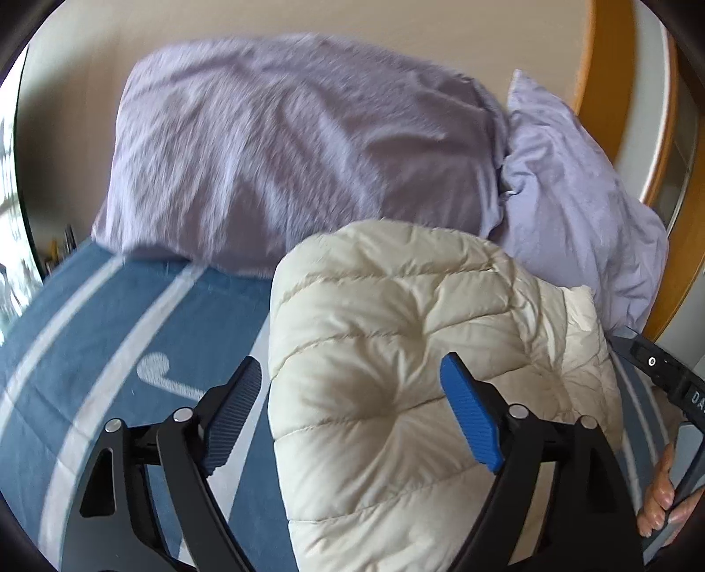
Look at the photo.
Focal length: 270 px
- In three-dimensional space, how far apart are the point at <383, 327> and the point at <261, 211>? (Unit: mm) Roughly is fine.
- 189 millimetres.
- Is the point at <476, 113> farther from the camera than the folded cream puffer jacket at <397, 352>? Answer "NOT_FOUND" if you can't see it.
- Yep.
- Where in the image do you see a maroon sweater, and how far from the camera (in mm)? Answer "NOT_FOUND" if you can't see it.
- NOT_FOUND
